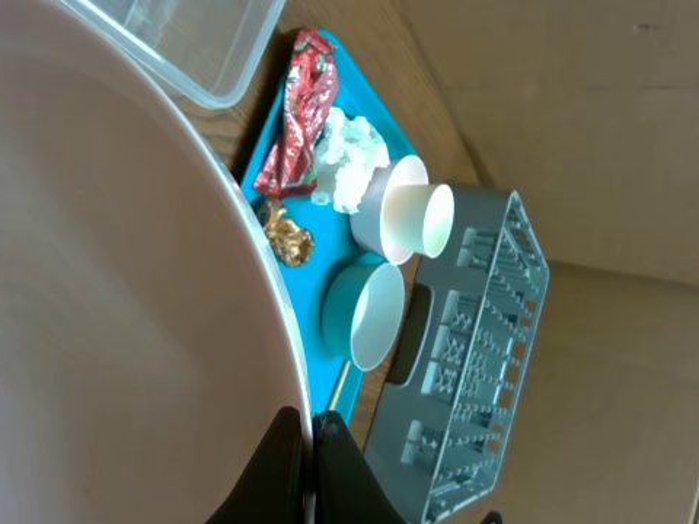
the surface at (242, 31) to the surface at (312, 288) dist (millimeters) ... 290
the surface at (656, 44) to the surface at (612, 117) dist (millimeters) ... 134
the surface at (543, 278) to the surface at (453, 111) dist (millimeters) ... 489
farthest of the surface at (543, 278) and the surface at (312, 288) ... surface at (543, 278)
closest between the surface at (242, 31) and the surface at (564, 463) ... surface at (242, 31)
the surface at (656, 44) z-depth (millimeters) ... 485
camera depth of the surface at (612, 117) (millimeters) ... 613
the surface at (453, 111) depth value (millimeters) ... 703
